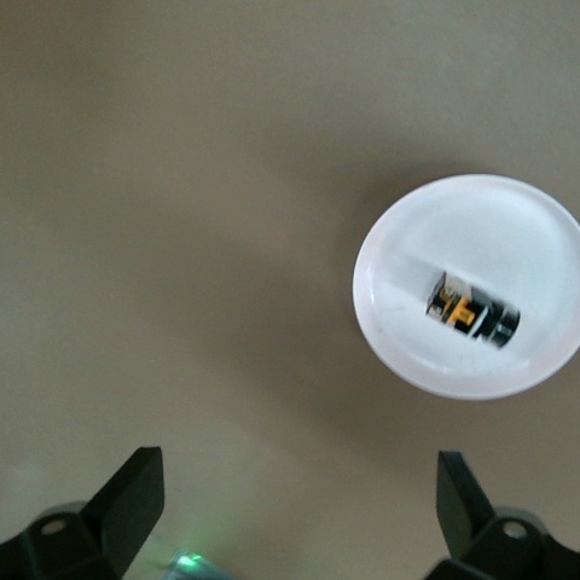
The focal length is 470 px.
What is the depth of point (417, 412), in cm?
43.0
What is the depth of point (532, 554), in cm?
9.7
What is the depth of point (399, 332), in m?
0.40
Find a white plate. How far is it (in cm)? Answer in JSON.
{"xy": [489, 230], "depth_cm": 35.8}
